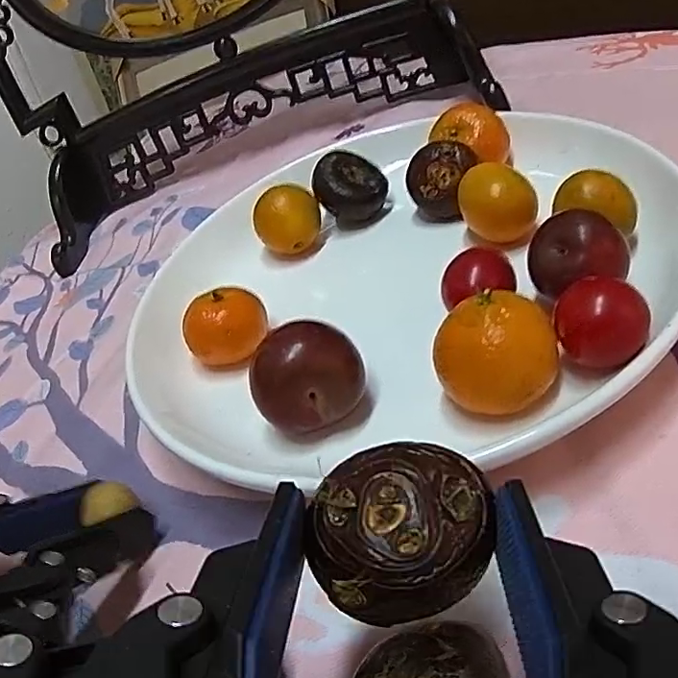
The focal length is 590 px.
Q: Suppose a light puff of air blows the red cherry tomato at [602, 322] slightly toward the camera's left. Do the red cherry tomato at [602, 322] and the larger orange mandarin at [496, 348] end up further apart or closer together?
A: Closer together.
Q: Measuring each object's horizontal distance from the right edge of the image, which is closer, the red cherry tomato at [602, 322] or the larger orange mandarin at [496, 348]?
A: The red cherry tomato.
